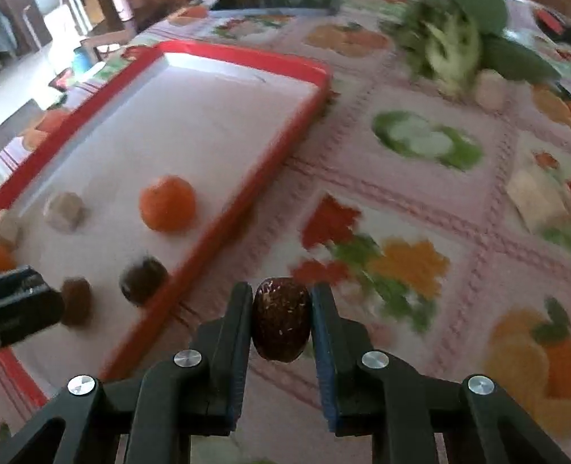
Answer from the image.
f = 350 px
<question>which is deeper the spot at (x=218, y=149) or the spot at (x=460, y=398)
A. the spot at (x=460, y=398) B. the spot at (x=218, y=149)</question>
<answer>B</answer>
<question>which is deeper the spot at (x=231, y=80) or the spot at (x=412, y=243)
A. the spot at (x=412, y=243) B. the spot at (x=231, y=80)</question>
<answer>B</answer>
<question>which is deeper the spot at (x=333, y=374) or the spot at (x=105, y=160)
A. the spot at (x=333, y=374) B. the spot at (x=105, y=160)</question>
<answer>B</answer>
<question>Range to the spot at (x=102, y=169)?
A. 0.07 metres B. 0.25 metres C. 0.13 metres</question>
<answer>B</answer>
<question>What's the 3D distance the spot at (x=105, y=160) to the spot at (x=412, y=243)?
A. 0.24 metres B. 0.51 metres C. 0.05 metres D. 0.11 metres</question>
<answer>A</answer>
